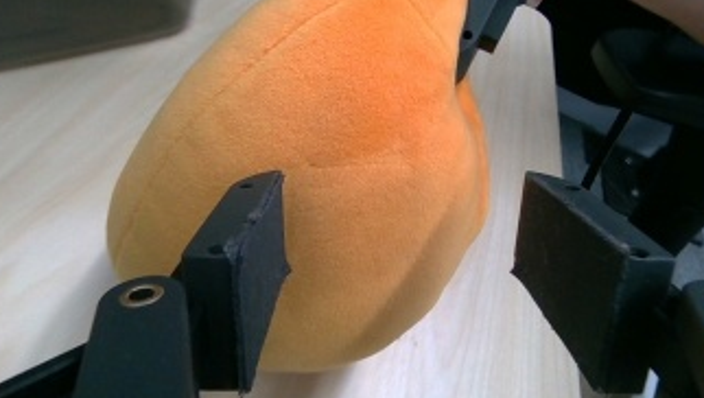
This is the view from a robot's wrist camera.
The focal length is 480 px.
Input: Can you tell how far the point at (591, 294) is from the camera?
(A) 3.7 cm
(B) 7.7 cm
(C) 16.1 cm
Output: B
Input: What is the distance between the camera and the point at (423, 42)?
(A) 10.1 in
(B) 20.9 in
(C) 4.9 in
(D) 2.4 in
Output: C
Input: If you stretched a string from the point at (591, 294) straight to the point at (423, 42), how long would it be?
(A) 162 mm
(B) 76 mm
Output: B
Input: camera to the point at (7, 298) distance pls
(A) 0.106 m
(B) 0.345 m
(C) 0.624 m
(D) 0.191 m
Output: D
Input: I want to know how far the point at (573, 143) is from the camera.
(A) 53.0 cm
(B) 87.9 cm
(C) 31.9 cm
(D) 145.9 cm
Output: D
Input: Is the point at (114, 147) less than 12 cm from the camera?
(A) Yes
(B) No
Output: B
